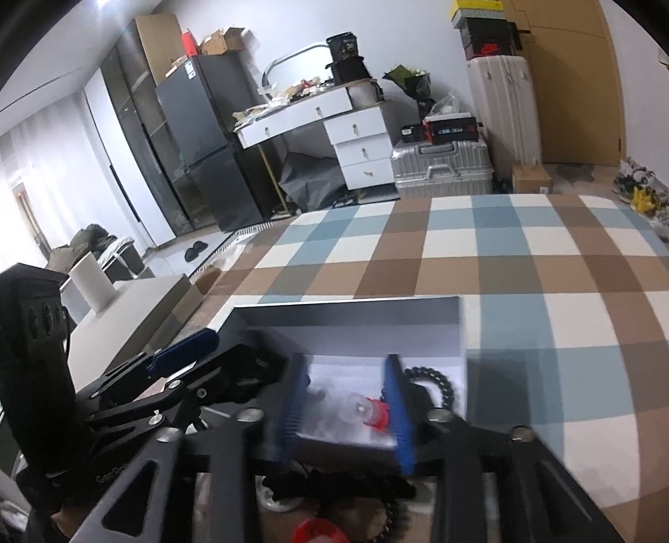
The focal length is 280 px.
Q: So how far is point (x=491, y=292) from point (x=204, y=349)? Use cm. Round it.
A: 25 cm.
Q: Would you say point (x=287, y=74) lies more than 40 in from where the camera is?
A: Yes.
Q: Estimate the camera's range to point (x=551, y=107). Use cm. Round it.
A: 117 cm.
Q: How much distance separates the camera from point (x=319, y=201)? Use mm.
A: 1807 mm.
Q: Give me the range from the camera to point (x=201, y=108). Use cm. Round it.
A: 154 cm.
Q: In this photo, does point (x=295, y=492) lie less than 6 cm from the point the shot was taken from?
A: No.
